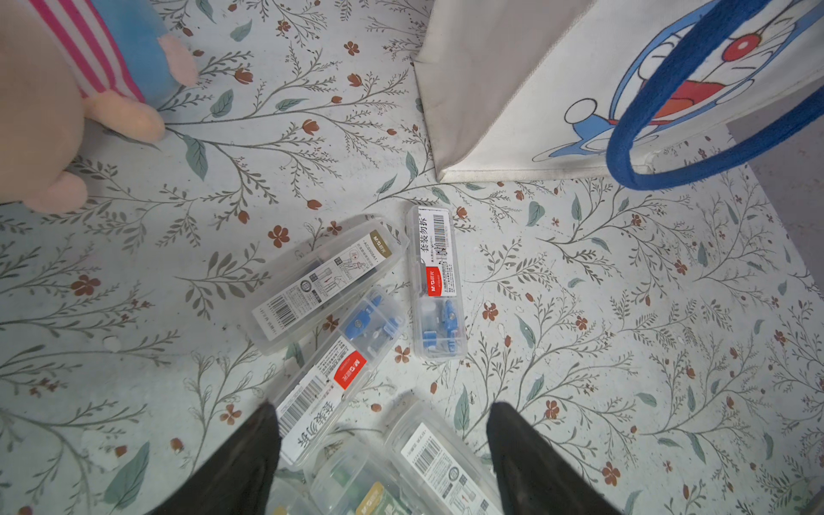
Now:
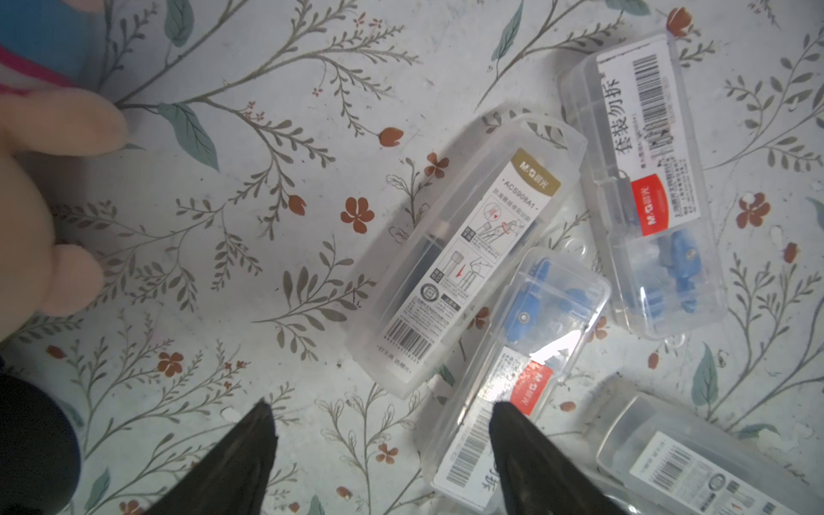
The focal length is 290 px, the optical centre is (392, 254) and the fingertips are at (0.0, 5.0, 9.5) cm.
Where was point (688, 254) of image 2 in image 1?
[450, 315]
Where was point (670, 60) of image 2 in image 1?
[449, 220]
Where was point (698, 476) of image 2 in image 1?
[443, 466]
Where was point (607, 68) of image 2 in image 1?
[422, 212]
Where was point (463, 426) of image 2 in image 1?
[298, 386]
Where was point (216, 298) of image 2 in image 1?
[156, 251]
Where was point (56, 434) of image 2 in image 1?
out of view
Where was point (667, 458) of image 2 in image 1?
[425, 445]
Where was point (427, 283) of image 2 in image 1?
[306, 280]
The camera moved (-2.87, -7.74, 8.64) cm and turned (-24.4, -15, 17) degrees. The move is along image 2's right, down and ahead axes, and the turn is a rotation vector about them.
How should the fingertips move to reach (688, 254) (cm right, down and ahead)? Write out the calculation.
Match in image 1: (450, 315)
Lens distortion: small
Corrected for the turn = (450, 315) rotated by (24.4, 15, -17) degrees = (535, 156)
Shift in x = 535 - 688 = -153 px
Pixels from centre = 535 - 392 = 143 px
Depth = (focal length * move right - pixels from centre * move ahead) / shift = (290 * (-2.87) - 143 * 8.64) / (-153) = (-832.3 - 1235.52) / (-153) = -2067.82 / (-153) = 13.5 cm
Right of the camera = (x - centre x) * depth / focal length = (688 - 392) * 13.5 / 290 = 13.8 cm
Down from the camera = (y - centre y) * depth / focal length = (254 - 254) * 13.5 / 290 = 0.0 cm
From the fingertips = (right, down, depth) - fingertips = (13.8, 0.0, 13.5) - (0.0, 5.0, 9.5) = (13.8, -5.0, 4.0) cm
Between the fingers? no
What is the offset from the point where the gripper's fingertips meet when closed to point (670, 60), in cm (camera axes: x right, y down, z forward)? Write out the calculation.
Match in image 1: (449, 220)
Lens distortion: small
Corrected for the turn = (449, 220) rotated by (24.4, 15, -17) degrees = (515, 35)
Shift in x = 515 - 670 = -155 px
Pixels from centre = 515 - 392 = 123 px
Depth = (focal length * move right - pixels from centre * move ahead) / shift = (290 * (-2.87) - 123 * 8.64) / (-155) = (-832.3 - 1062.72) / (-155) = -1895.02 / (-155) = 12.2 cm
Right of the camera: about 11.8 cm
Down from the camera: about -7.7 cm
From the fingertips = (right, down, depth) - fingertips = (11.8, -7.7, 12.2) - (0.0, 5.0, 9.5) = (11.8, -12.7, 2.7) cm
Between the fingers? no
